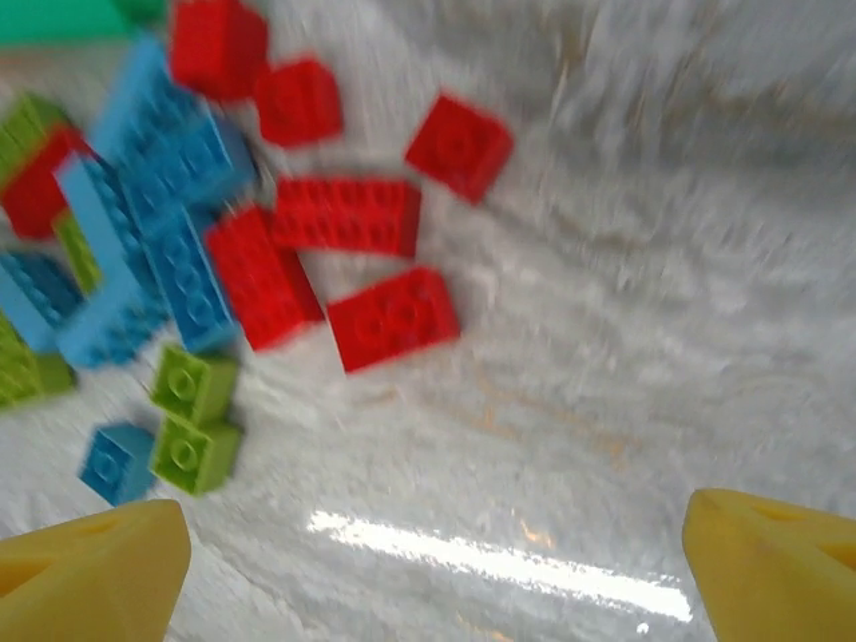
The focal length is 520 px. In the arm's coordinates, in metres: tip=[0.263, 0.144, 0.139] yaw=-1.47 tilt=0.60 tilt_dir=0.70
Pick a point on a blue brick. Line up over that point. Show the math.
Blue brick: at (40, 294)
Where the gripper would land: (547, 420)
Gap right in the image ≈ -0.264 m
Gap up in the image ≈ 0.063 m
Image right, in the arm's axes = (cos(yaw), sin(yaw)) = (cos(-1.47), sin(-1.47)) = (0.101, -0.995)
Image up, in the arm's axes = (-sin(yaw), cos(yaw)) = (0.995, 0.101)
Move = gap right × image right + gap up × image up = -0.264 × (0.101, -0.995) + 0.063 × (0.995, 0.101) = (0.036, 0.269) m
Target = tip + move = (0.263, 0.144) + (0.036, 0.269) = (0.299, 0.413) m
Distance to move = √(0.036² + 0.269²) = 0.271 m
Lined up before moving (within 0.02 m)? 0.271 ≥ 0.02, so no
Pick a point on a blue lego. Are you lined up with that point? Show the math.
Blue lego: at (114, 471)
Where the gripper would land: (547, 420)
Gap right in the image ≈ -0.218 m
Gap up in the image ≈ -0.030 m
Image right, in the arm's axes = (cos(yaw), sin(yaw)) = (cos(-1.47), sin(-1.47)) = (0.101, -0.995)
Image up, in the arm's axes = (-sin(yaw), cos(yaw)) = (0.995, 0.101)
Move = gap right × image right + gap up × image up = -0.218 × (0.101, -0.995) + (-0.030) × (0.995, 0.101) = (-0.052, 0.214) m
Target = tip + move = (0.263, 0.144) + (-0.052, 0.214) = (0.211, 0.358) m
Distance to move = √((-0.052)² + 0.214²) = 0.220 m
Lined up (within 0.02 m)? 0.220 ≥ 0.02, so no
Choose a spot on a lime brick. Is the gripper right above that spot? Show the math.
Lime brick: at (194, 458)
Where the gripper would land: (547, 420)
Gap right in the image ≈ -0.164 m
Gap up in the image ≈ -0.021 m
Image right, in the arm's axes = (cos(yaw), sin(yaw)) = (cos(-1.47), sin(-1.47)) = (0.101, -0.995)
Image up, in the arm's axes = (-sin(yaw), cos(yaw)) = (0.995, 0.101)
Move = gap right × image right + gap up × image up = -0.164 × (0.101, -0.995) + (-0.021) × (0.995, 0.101) = (-0.037, 0.161) m
Target = tip + move = (0.263, 0.144) + (-0.037, 0.161) = (0.226, 0.305) m
Distance to move = √((-0.037)² + 0.161²) = 0.165 m
Lined up (within 0.02 m)? 0.165 ≥ 0.02, so no
